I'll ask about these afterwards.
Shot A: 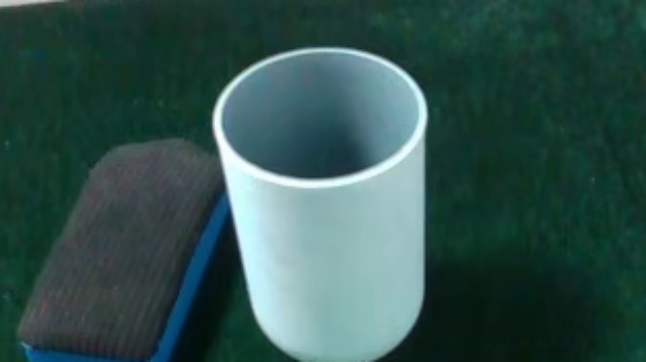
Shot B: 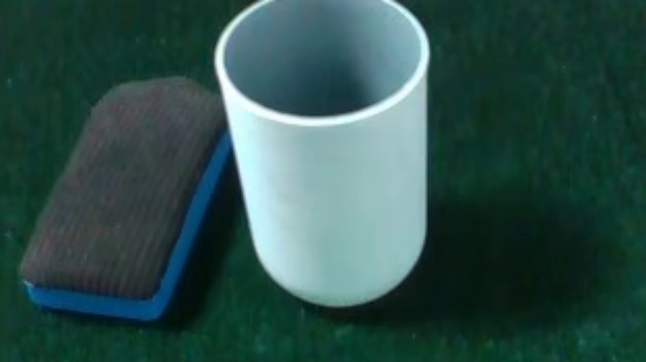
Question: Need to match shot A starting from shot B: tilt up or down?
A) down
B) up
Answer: B)

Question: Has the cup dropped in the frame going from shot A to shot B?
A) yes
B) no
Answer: B)

